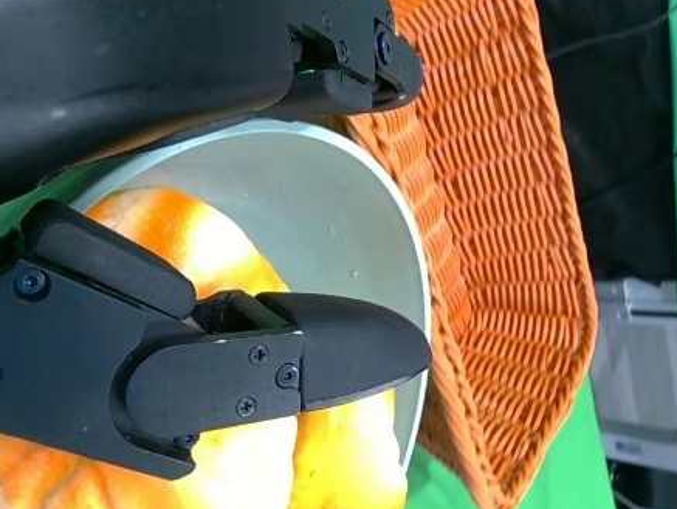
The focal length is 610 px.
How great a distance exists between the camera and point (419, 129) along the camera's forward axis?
40.6 cm

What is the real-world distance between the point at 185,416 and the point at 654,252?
918 millimetres

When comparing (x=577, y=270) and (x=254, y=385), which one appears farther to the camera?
(x=577, y=270)

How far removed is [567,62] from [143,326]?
2.724ft

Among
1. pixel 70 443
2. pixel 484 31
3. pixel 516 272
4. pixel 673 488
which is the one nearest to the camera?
pixel 70 443

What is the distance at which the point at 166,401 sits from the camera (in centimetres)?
9.3

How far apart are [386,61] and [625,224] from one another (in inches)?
33.13

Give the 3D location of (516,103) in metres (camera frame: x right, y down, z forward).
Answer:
(0.112, -0.095, 0.388)

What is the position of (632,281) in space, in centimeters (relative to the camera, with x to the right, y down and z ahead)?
(43.8, 4.0, 92.3)

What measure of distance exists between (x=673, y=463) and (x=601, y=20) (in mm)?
826

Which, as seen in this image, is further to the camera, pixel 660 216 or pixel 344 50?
pixel 660 216

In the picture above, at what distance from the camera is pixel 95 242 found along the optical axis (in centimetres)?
8.5

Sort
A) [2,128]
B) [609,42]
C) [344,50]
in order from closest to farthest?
1. [2,128]
2. [344,50]
3. [609,42]

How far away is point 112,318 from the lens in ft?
0.286

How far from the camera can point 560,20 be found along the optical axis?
78.5 centimetres

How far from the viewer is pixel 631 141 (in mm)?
819

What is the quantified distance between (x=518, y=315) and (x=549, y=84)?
0.159 m

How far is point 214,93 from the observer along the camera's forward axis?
3.19 inches

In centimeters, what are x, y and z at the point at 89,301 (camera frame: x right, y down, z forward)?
(-3.6, 0.7, 8.5)

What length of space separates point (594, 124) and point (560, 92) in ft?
0.208

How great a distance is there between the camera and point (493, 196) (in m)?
0.417

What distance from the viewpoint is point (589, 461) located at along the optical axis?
0.639 metres

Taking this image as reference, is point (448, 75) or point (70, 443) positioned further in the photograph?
point (448, 75)
